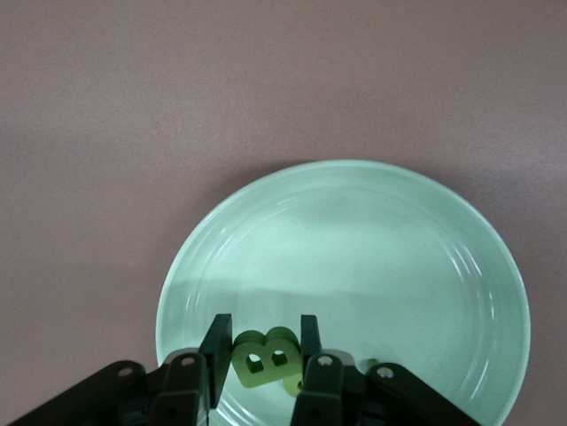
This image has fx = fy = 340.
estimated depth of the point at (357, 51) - 0.186 m
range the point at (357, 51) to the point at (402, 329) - 0.162 m
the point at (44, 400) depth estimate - 0.224 m
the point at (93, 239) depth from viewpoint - 0.206 m
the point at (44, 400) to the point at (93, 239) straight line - 0.116 m
